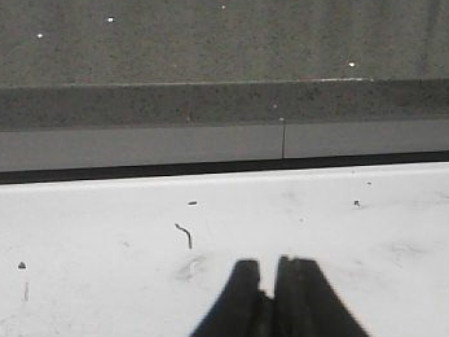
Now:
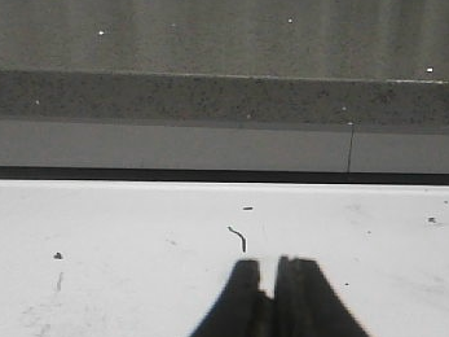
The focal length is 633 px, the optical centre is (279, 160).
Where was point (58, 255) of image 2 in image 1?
[22, 265]
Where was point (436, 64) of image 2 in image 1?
[359, 56]
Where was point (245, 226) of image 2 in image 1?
[190, 221]
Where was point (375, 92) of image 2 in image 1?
[303, 91]
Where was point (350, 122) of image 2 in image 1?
[281, 118]
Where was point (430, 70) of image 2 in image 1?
[352, 65]
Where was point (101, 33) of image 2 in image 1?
[40, 35]
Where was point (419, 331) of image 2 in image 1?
hidden
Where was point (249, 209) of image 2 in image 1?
[193, 203]
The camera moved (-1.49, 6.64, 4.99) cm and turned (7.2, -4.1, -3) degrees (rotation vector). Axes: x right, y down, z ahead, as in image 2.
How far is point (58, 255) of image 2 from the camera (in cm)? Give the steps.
In image 1: (22, 265)
Lens distortion: small
Without the rotation = (22, 265) rotated by (-7.2, 4.1, 3) degrees = (60, 332)
Shift in y = 332 − 255 = 77 px
Pixels from centre = 332 − 160 = 172 px
Depth = (focal length × move down − pixels from centre × move ahead) ÷ shift = (633 × 6.64 − 172 × 4.99) ÷ 77 = (4203.12 − 858.28) ÷ 77 = 3344.84 ÷ 77 = 43.4 cm
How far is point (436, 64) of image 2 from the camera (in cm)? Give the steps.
In image 1: (359, 56)
Lens distortion: small
Without the rotation = (359, 56) rotated by (-7.2, 4.1, 3) degrees = (408, 141)
Shift in y = 141 − 64 = 77 px
Pixels from centre = 141 − 160 = -19 px
Depth = (focal length × move down − pixels from centre × move ahead) ÷ shift = (633 × 6.64 − (-19) × 4.99) ÷ 77 = (4203.12 − (-94.81)) ÷ 77 = 4297.93 ÷ 77 = 55.8 cm
